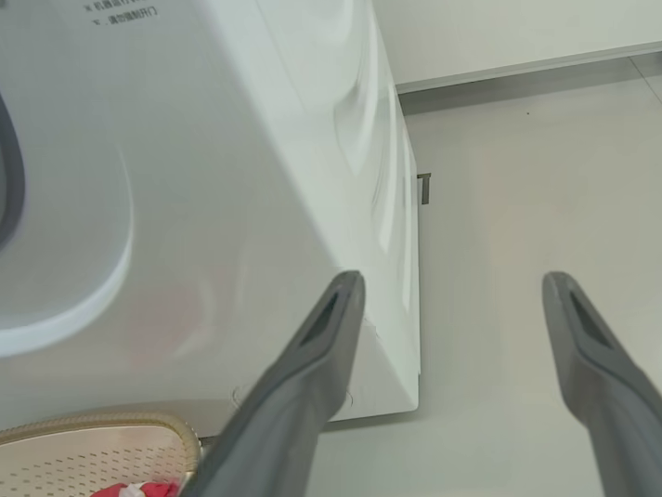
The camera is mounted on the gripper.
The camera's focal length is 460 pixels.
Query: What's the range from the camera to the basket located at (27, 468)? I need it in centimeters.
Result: 49.3cm.
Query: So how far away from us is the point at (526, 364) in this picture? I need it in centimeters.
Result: 49.3cm.
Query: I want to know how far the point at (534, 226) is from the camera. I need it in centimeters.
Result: 64.4cm.
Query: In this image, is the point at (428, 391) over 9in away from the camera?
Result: Yes.
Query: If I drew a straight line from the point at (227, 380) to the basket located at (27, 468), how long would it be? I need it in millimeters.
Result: 230mm.
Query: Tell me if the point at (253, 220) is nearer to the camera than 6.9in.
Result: No.
